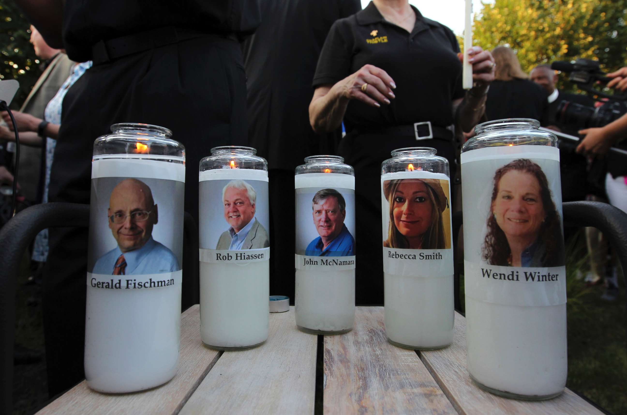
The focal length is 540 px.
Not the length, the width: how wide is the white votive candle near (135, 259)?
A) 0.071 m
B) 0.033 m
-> A) 0.071 m
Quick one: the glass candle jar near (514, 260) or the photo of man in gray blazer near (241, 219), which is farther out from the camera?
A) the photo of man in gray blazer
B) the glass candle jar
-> A) the photo of man in gray blazer
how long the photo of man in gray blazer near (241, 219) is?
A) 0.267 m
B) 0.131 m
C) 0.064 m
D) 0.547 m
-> C) 0.064 m
